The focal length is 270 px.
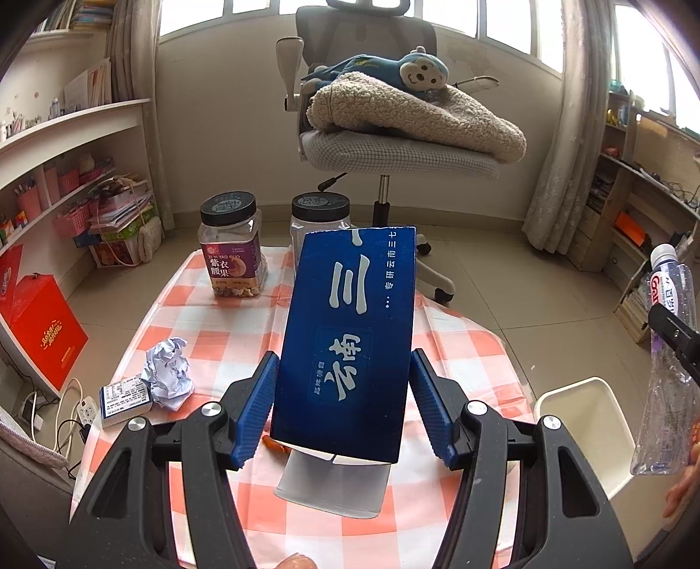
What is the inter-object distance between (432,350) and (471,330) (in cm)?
9.4

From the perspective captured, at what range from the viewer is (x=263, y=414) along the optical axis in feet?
0.29

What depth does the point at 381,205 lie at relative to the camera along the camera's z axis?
0.80m

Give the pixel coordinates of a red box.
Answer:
(44, 333)

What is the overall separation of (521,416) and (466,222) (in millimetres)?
1274

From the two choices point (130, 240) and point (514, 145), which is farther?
point (130, 240)

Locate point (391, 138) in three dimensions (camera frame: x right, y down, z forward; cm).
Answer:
(9.3, -30.2, 47.3)

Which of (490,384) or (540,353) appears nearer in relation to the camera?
(490,384)

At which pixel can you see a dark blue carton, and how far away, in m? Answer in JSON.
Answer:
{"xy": [346, 333], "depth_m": 0.111}

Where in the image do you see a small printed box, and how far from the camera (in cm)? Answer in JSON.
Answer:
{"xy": [125, 401], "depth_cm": 24.8}

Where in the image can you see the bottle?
(670, 350)

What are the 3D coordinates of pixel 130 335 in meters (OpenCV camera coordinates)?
(-0.710, 0.152, 0.675)

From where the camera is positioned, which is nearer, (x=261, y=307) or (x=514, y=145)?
(x=261, y=307)

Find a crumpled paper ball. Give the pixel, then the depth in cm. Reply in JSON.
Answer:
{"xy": [169, 372], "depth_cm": 26.5}

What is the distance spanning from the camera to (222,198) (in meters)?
0.40

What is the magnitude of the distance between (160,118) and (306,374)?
1.43 metres

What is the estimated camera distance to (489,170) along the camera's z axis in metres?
0.52

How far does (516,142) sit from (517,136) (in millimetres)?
20

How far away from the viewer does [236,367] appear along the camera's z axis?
342 millimetres

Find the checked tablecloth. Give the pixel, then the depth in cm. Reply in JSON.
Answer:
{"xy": [228, 333], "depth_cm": 39.0}

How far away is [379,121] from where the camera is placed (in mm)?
448

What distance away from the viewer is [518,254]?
47.13 inches

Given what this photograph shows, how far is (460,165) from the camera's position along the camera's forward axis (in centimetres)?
48.6
